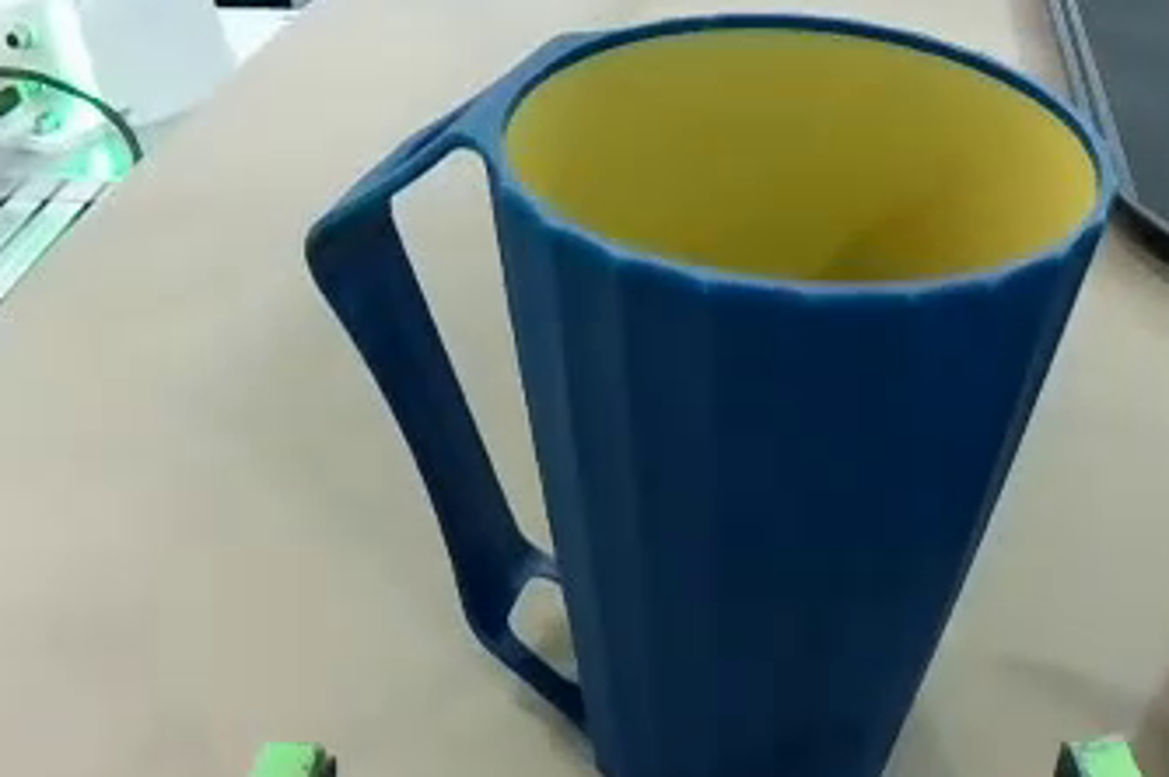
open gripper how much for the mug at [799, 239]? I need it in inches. 4.0
